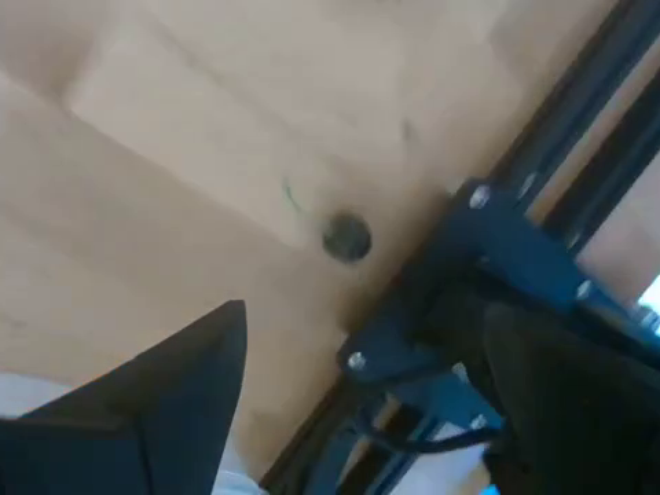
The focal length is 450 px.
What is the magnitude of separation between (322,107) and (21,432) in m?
0.189

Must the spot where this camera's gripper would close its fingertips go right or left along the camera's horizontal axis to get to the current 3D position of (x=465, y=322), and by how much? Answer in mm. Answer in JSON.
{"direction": "right", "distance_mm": 52}

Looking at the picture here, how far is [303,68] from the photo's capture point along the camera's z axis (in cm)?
20.1

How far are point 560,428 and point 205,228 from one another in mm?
171

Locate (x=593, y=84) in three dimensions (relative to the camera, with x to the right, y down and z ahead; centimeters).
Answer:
(14.1, -8.7, 23.6)

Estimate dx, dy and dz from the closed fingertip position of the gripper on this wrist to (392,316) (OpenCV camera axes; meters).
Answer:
(0.021, 0.018, 0.125)

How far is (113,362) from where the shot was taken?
21.9cm

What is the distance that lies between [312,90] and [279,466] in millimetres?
213

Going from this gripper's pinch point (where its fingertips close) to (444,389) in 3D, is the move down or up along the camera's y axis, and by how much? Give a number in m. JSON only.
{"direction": "down", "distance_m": 0.060}

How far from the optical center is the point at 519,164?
23.9cm

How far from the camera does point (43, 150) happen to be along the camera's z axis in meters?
0.181

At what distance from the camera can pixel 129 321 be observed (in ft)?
0.704

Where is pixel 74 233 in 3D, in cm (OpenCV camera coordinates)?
(-11.1, -0.6, 19.5)

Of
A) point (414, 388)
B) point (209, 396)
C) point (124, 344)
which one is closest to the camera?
point (209, 396)

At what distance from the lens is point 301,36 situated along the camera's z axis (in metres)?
0.196

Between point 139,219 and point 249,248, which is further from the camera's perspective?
point 249,248

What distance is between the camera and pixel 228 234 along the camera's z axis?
0.215 meters

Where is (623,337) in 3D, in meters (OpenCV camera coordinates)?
(0.100, 0.031, 0.149)

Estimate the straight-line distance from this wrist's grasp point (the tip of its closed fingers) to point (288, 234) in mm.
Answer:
123

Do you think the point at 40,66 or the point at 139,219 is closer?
the point at 40,66

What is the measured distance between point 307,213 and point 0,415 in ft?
0.573

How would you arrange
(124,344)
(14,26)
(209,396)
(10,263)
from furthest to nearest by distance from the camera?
(124,344)
(10,263)
(14,26)
(209,396)

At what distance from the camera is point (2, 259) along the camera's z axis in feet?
0.622

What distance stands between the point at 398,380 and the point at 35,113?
0.205m

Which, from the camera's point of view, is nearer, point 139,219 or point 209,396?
point 209,396

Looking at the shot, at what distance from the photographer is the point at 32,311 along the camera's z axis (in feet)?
0.656

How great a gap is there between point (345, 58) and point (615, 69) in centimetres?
15.0
